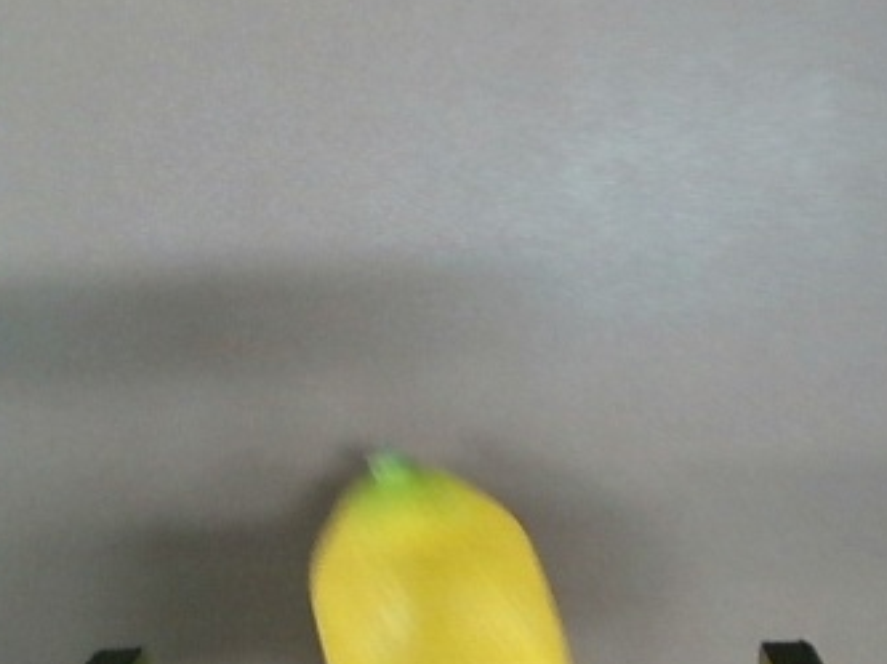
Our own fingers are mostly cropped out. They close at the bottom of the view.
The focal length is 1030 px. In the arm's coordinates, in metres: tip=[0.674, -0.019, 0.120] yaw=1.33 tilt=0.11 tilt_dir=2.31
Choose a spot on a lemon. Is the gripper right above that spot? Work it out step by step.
Lemon: at (432, 604)
Spot straight below the gripper: (456, 537)
Error right in the image: about -0.005 m
Error up in the image: about -0.012 m
Image right, in the arm's axes = (cos(yaw), sin(yaw)) = (cos(1.33), sin(1.33)) = (0.238, 0.971)
Image up, in the arm's axes = (-sin(yaw), cos(yaw)) = (-0.971, 0.238)
Move = error right * image right + error up * image up = -0.005 * (0.238, 0.971) + (-0.012) * (-0.971, 0.238) = (0.010, -0.008) m
Goal = tip + move = (0.674, -0.019) + (0.010, -0.008) = (0.684, -0.027) m
Length of the move = sqrt(0.010^2 + (-0.008)^2) = 0.013 m
Lined up (within 0.02 m)? 0.013 < 0.02, so yes
